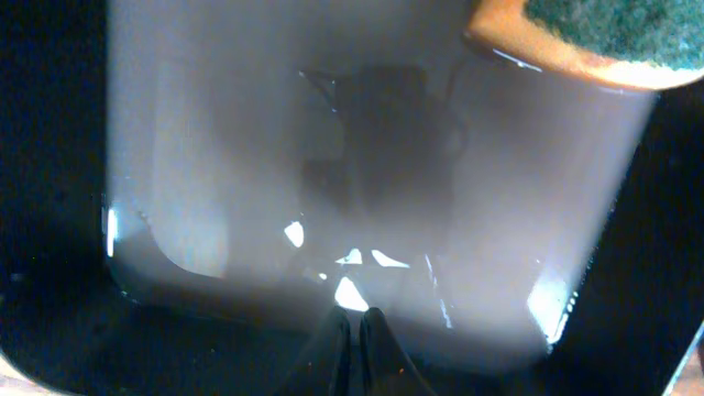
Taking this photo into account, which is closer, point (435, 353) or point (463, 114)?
point (463, 114)

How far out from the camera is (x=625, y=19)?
0.079m

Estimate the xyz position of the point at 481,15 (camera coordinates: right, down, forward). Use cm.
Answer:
(3.4, -4.9, 9.5)

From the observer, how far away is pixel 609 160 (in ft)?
0.380

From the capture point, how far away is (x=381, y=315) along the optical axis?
0.086 m

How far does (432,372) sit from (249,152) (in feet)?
0.350

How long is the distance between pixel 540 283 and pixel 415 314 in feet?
0.154

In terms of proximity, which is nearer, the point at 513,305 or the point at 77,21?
the point at 77,21

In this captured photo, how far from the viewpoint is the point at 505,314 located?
0.133 m

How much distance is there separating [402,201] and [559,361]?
8.2 centimetres

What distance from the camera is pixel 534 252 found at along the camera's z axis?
12.6 cm

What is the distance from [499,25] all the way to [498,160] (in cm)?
4.3

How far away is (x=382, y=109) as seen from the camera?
0.380ft

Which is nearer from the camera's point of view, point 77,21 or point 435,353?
point 77,21

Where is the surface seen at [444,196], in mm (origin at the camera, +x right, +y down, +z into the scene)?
(31, -1, 123)

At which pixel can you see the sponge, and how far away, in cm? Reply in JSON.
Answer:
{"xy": [595, 32], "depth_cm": 8.0}

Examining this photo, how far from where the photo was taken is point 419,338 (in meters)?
0.138

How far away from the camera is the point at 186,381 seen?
119 mm
